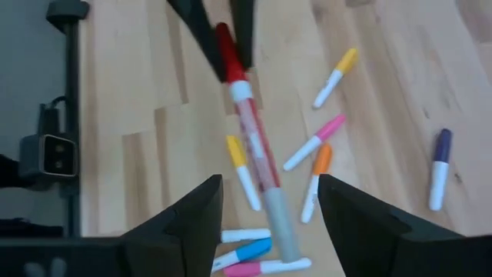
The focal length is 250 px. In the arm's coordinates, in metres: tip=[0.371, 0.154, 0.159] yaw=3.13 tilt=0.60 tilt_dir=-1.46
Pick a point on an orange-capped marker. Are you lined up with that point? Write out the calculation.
Orange-capped marker: pixel (324, 158)
Where the gripper would land if lowered vertically: (270, 182)
Gap right in the picture: about 0.061 m
Gap up in the picture: about 0.037 m
Picture right, in the arm's axes = (cos(yaw), sin(yaw)) = (cos(3.13), sin(3.13)) = (-1.000, 0.012)
Picture up, in the arm's axes = (-sin(yaw), cos(yaw)) = (-0.012, -1.000)
Move = gap right * picture right + gap up * picture up = 0.061 * (-1.000, 0.012) + 0.037 * (-0.012, -1.000) = (-0.061, -0.036) m
New position = tip + move = (0.371, 0.154) + (-0.061, -0.036) = (0.310, 0.118) m
Distance to move = sqrt((-0.061)^2 + (-0.036)^2) = 0.071 m
Lined up (within 0.02 m)? 0.071 >= 0.02, so no
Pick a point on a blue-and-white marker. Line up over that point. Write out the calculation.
Blue-and-white marker: pixel (443, 145)
Where the gripper would land if lowered vertically: (270, 182)
Gap right in the picture: about 0.188 m
Gap up in the picture: about 0.050 m
Picture right, in the arm's axes = (cos(yaw), sin(yaw)) = (cos(3.13), sin(3.13)) = (-1.000, 0.012)
Picture up, in the arm's axes = (-sin(yaw), cos(yaw)) = (-0.012, -1.000)
Move = gap right * picture right + gap up * picture up = 0.188 * (-1.000, 0.012) + 0.050 * (-0.012, -1.000) = (-0.189, -0.048) m
New position = tip + move = (0.371, 0.154) + (-0.189, -0.048) = (0.182, 0.106) m
Distance to move = sqrt((-0.189)^2 + (-0.048)^2) = 0.195 m
Lined up before the move (within 0.02 m)? 0.195 >= 0.02, so no
